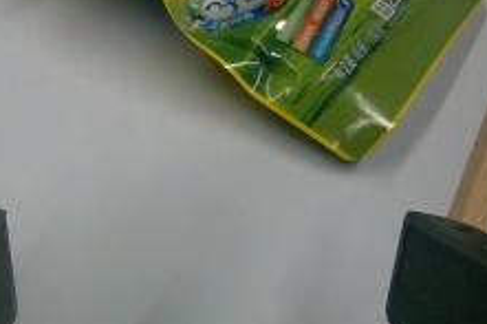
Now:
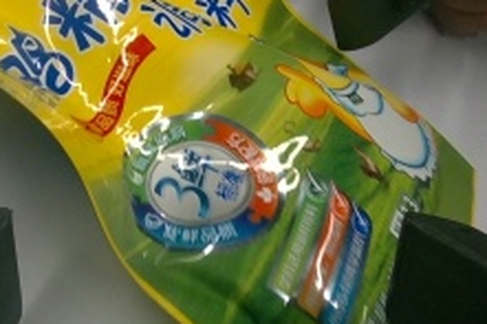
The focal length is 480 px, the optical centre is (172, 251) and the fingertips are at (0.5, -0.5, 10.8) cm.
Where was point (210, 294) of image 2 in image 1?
[236, 49]
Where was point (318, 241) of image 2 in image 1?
[309, 13]
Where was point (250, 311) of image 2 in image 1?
[260, 55]
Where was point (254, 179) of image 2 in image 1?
out of view
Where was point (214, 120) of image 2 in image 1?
out of view
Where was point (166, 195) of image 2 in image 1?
[212, 9]
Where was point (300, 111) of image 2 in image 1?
out of view
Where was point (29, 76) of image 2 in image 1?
out of view
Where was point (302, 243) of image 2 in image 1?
[297, 15]
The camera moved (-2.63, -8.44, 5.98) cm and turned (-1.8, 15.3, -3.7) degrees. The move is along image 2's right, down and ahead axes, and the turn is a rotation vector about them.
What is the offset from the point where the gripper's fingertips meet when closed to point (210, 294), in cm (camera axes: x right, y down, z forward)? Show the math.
Same point in image 1: (236, 49)
Lens distortion: small
Corrected for the turn = (236, 49) rotated by (1.8, -15.3, 3.7) degrees = (121, 32)
Disparity in y = 32 - 294 = -262 px
Pixels from centre = 32 - 251 = -219 px
Depth = (focal length * move down - pixels from centre * move ahead) / disparity = (480 * (-8.44) - (-219) * 5.98) / (-262) = (-4051.2 - (-1309.62)) / (-262) = -2741.58 / (-262) = 10.5 cm
Right of the camera = (x - centre x) * depth / focal length = (210 - 172) * 10.5 / 480 = 0.8 cm
Down from the camera = (y - centre y) * depth / focal length = (294 - 251) * 10.5 / 480 = 0.9 cm
Offset = (right, down, depth) - fingertips = (0.8, 0.9, 10.5) - (0.5, -0.5, 10.8) = (0.3, 1.4, -0.3) cm
If I closed now, would that point be between the fingertips? maybe
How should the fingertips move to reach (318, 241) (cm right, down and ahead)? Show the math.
Same point in image 1: (309, 13)
Lens distortion: small
Corrected for the turn = (309, 13) rotated by (1.8, -15.3, 3.7) degrees = (193, 10)
Disparity in y = 10 - 241 = -231 px
Pixels from centre = 10 - 251 = -241 px
Depth = (focal length * move down - pixels from centre * move ahead) / disparity = (480 * (-8.44) - (-241) * 5.98) / (-231) = (-4051.2 - (-1441.18)) / (-231) = -2610.02 / (-231) = 11.3 cm
Right of the camera = (x - centre x) * depth / focal length = (318 - 172) * 11.3 / 480 = 3.4 cm
Down from the camera = (y - centre y) * depth / focal length = (241 - 251) * 11.3 / 480 = -0.2 cm
Offset = (right, down, depth) - fingertips = (3.4, -0.2, 11.3) - (0.5, -0.5, 10.8) = (2.9, 0.3, 0.5) cm
If I closed now, would that point be between the fingertips? maybe
